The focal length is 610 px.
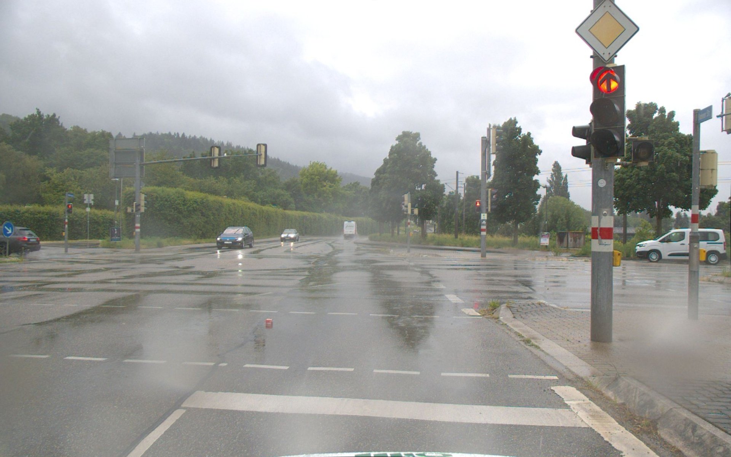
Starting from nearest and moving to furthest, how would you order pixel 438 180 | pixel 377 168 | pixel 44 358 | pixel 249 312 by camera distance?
pixel 44 358, pixel 249 312, pixel 438 180, pixel 377 168

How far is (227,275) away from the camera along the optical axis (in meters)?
18.8

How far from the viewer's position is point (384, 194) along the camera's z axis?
53.9 m

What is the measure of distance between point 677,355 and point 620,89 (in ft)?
10.5

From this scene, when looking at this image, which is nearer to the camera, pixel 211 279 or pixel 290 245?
pixel 211 279

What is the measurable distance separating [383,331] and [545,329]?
238 cm

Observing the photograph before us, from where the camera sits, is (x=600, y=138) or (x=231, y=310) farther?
(x=231, y=310)

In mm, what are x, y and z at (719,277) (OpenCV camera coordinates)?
(7495, 1072, 13258)

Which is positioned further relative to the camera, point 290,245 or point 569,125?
point 290,245

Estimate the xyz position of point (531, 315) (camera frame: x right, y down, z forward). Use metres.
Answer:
(2.67, 1.44, 10.25)

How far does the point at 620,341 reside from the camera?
309 inches

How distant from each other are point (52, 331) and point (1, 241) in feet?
66.3

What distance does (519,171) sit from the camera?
4843 cm

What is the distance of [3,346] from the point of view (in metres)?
7.60

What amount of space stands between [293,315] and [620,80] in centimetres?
599

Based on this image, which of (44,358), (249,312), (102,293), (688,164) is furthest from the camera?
(688,164)

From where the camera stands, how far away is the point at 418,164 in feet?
174

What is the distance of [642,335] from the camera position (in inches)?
323

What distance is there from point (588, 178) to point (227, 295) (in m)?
7.95

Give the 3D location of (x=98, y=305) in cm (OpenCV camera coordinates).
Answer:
(-507, 142, 1144)

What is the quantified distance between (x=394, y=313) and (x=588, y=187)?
12.5 feet

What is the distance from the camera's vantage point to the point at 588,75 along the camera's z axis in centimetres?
826

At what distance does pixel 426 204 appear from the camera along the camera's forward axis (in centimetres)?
5307
